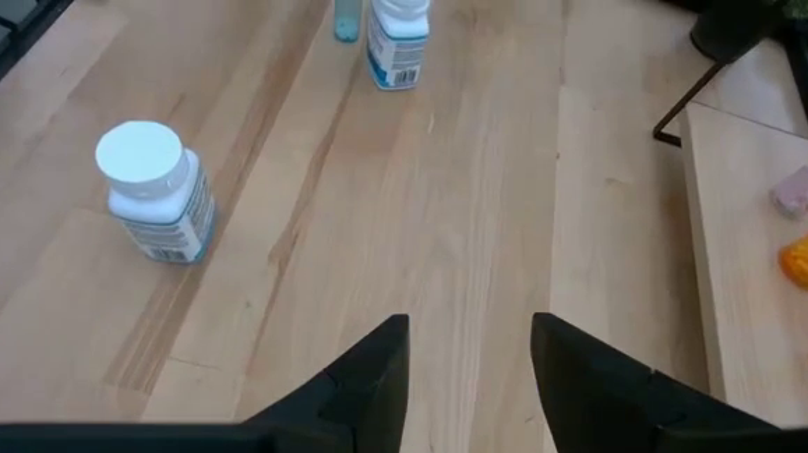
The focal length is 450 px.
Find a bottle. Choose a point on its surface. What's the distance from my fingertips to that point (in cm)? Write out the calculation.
Where the fingertips would meet: at (469, 329), depth ≈ 10.9 cm
Bottle: at (162, 204), depth ≈ 23.5 cm
Forward = object depth − fingertip depth = 23.5 − 10.9 = 12.6 cm
Right of the fingertips ≈ -14.9 cm
Down from the fingertips ≈ -4.4 cm
Total distance = √(forward² + right² + down²) = √(12.6² + (-14.9)² + (-4.4)²) = 20.0 cm
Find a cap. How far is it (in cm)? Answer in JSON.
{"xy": [140, 152], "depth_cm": 22.5}
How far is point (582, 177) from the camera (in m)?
0.394
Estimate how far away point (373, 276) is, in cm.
31.1
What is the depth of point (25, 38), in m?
0.335
